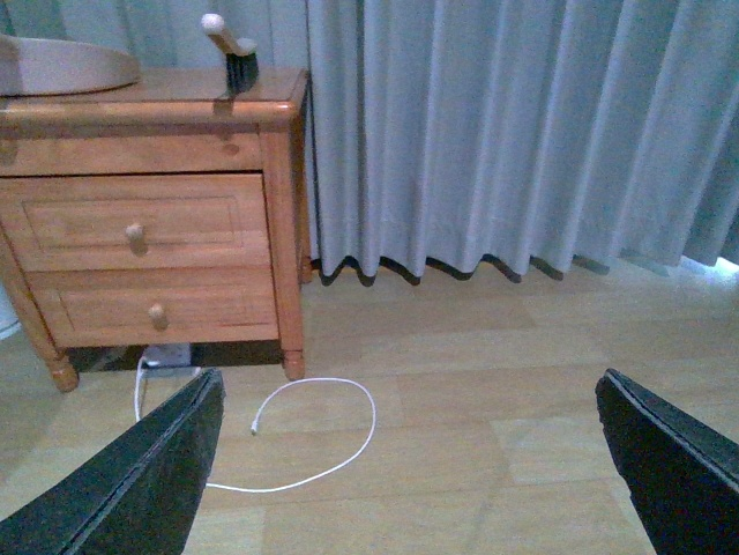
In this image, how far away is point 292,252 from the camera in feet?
2.354

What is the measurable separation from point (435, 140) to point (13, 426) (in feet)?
2.982

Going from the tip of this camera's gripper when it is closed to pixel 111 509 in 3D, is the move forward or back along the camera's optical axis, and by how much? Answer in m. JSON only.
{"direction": "back", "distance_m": 0.034}

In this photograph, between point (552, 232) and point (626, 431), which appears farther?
point (552, 232)

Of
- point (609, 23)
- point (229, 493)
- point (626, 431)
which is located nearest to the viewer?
point (626, 431)

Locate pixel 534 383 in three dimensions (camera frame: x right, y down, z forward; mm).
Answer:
(332, 203, 927)

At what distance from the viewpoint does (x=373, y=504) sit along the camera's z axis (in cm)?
67.5

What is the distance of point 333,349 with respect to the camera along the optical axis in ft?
3.289

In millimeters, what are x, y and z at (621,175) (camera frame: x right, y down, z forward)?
(505, -216, 915)

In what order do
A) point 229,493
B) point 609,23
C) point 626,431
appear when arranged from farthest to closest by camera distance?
1. point 609,23
2. point 229,493
3. point 626,431

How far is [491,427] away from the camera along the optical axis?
2.697 feet

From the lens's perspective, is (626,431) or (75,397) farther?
(75,397)

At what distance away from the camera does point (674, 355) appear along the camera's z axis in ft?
3.291

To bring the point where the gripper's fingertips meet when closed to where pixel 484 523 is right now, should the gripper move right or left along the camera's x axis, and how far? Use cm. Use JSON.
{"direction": "right", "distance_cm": 15.6}

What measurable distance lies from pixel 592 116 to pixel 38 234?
38.65 inches

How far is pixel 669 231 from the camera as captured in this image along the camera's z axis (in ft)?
3.247

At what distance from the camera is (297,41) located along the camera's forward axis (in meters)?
0.827

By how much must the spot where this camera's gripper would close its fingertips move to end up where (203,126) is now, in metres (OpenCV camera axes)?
(-0.230, -0.231, 0.511)

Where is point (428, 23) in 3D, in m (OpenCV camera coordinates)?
(0.107, -0.470, 0.829)

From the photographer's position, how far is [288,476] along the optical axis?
2.330ft

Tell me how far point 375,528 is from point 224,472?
25.2cm

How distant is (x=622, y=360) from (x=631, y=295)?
10.73 inches

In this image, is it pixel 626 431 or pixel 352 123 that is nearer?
pixel 626 431

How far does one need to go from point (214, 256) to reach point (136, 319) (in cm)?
19.0

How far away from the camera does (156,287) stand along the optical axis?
2.380 feet

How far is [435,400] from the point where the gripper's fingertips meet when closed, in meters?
0.813

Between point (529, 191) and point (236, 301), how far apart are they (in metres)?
0.618
